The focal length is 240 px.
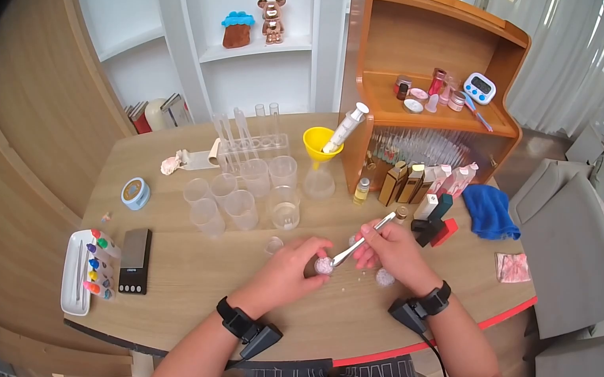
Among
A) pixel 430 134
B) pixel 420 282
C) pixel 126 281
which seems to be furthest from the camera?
pixel 430 134

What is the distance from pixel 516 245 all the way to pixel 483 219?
135 millimetres

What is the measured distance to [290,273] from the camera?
32.5 cm

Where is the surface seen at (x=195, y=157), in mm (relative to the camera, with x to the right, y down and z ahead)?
(-266, -80, 562)

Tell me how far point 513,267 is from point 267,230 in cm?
54.2

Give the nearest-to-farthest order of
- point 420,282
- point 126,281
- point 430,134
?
point 420,282
point 126,281
point 430,134

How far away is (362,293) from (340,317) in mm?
55

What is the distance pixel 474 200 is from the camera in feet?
1.443

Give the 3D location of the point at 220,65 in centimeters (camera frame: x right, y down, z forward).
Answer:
(-50.4, -74.9, 127.9)

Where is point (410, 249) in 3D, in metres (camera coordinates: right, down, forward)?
(0.154, 0.087, 0.314)

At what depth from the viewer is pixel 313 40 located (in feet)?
3.594

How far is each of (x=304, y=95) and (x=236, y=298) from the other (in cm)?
131.9

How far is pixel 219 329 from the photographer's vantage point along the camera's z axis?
0.279 metres

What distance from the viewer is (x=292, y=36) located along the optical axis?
1.125 meters

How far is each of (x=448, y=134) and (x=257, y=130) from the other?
17.48 inches

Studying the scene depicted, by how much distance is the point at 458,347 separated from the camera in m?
0.256

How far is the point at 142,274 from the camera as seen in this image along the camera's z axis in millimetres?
376

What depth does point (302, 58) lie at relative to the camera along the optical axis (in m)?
1.221

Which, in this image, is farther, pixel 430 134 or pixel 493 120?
pixel 430 134

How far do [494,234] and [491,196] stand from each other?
9.8cm

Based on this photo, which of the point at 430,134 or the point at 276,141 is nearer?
the point at 276,141

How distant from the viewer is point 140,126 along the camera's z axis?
4.294ft
